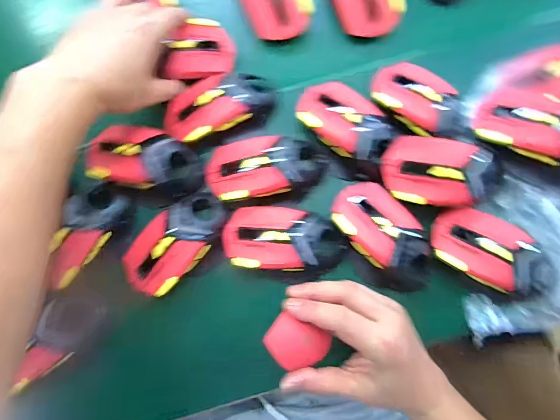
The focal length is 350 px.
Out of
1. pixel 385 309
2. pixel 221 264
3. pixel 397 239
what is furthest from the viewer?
pixel 221 264

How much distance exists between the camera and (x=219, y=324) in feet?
1.275

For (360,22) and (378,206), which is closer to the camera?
(378,206)

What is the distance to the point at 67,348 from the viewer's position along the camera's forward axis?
1.083 feet

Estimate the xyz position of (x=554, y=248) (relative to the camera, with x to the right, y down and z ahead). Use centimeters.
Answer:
(26.5, 3.7, 33.4)

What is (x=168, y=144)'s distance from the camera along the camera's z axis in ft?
1.122

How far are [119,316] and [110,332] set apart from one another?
0.056 ft

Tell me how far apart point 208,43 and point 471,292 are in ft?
1.248

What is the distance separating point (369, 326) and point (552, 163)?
22.8cm

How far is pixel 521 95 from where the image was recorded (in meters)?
0.342

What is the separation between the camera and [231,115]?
350mm

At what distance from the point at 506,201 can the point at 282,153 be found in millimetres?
230

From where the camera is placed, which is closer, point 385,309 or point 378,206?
point 385,309

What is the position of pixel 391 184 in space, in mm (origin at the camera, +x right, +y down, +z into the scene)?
(110, -26, 341)

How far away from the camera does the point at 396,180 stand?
13.34 inches

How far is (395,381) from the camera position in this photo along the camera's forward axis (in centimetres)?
28.1

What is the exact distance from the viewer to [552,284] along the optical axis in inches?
13.20

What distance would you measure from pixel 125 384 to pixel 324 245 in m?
0.246

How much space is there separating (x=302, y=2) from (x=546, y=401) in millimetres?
611

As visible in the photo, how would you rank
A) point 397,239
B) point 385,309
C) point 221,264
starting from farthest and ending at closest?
point 221,264
point 397,239
point 385,309

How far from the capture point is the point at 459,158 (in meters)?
0.319

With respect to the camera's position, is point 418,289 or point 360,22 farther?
point 360,22

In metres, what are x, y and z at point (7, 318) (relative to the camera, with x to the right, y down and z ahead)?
(-0.178, 0.071, 0.226)
